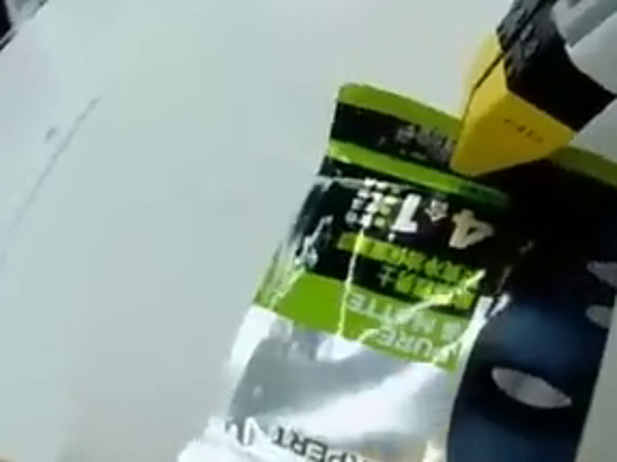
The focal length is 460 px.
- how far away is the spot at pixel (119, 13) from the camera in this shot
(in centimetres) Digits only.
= 42.2
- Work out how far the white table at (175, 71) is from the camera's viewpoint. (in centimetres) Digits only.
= 28.6
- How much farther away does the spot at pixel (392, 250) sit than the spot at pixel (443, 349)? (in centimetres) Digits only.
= 2.3
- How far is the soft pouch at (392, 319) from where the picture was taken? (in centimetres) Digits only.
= 14.3
